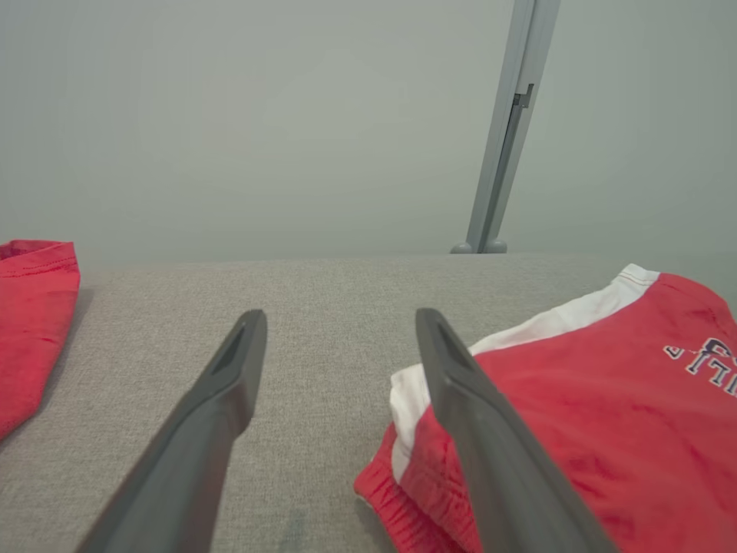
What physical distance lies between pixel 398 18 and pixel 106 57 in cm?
40.8

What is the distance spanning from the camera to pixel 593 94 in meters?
0.632

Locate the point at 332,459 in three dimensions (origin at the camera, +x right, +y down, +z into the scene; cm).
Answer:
(-1.7, 8.9, 17.7)

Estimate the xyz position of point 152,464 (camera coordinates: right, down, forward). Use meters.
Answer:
(-0.035, 0.030, 0.057)

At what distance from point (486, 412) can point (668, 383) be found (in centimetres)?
18.6

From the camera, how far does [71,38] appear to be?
0.480m

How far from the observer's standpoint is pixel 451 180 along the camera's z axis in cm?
66.2

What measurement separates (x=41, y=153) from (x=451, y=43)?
2.081 feet

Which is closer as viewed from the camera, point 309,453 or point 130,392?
point 309,453

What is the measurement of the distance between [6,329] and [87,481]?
107mm

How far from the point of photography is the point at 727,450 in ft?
0.490

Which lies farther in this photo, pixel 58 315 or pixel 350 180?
pixel 350 180

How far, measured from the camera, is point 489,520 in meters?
0.062

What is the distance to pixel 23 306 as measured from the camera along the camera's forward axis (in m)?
0.218

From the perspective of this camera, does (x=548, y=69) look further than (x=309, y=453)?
Yes

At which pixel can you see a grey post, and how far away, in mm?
(504, 154), 667 mm

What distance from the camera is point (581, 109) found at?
64.2cm

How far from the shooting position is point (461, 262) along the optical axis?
1.250 ft
